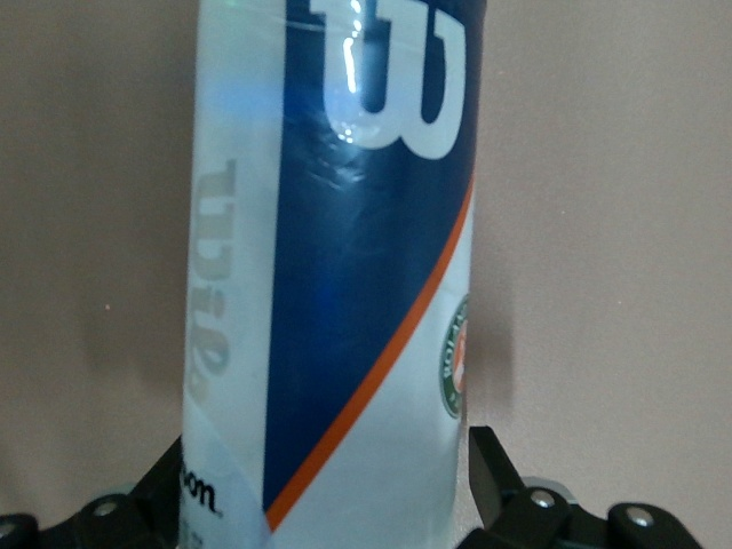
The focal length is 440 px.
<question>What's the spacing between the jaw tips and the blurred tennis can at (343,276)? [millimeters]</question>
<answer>95mm</answer>
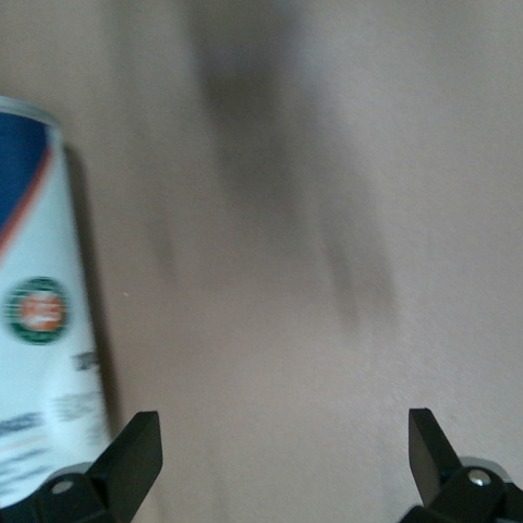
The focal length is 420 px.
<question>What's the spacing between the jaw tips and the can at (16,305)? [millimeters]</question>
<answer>129mm</answer>
